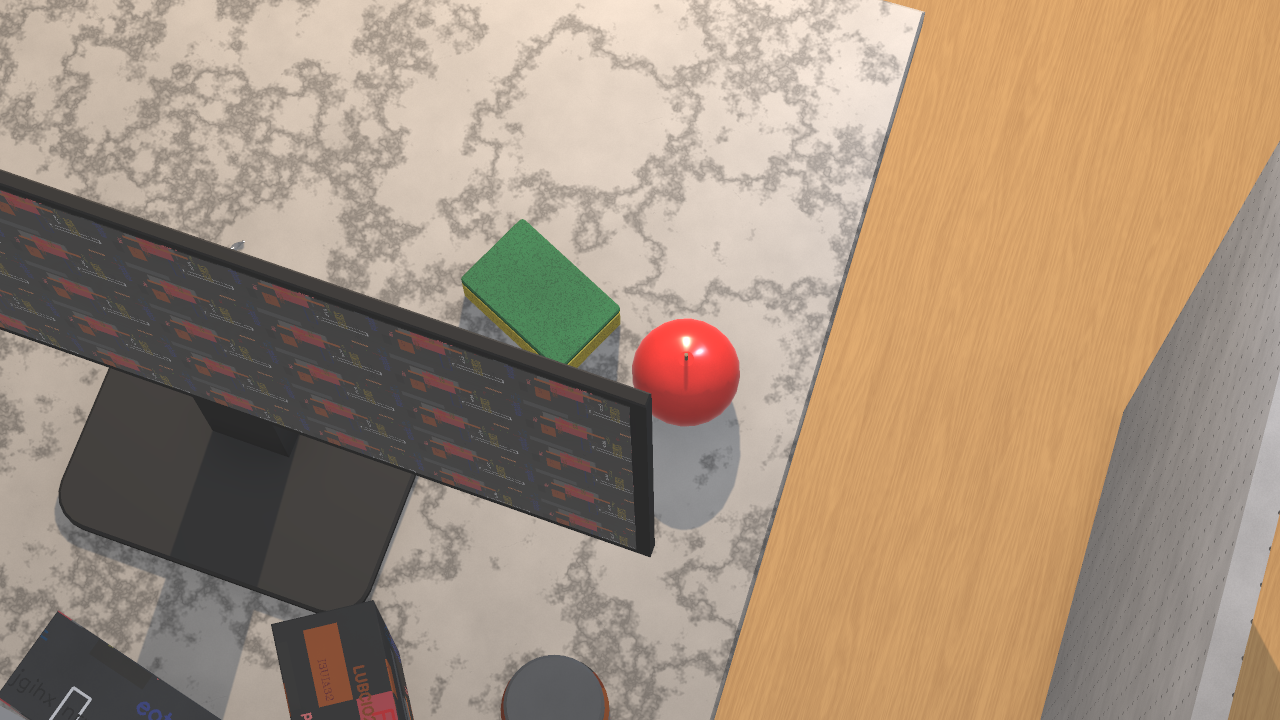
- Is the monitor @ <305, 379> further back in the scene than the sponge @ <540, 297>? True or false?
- false
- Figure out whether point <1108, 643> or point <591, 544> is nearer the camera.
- point <591, 544>
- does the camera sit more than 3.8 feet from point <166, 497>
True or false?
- true
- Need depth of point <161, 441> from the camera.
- 6 feet
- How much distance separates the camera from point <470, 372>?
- 5 feet
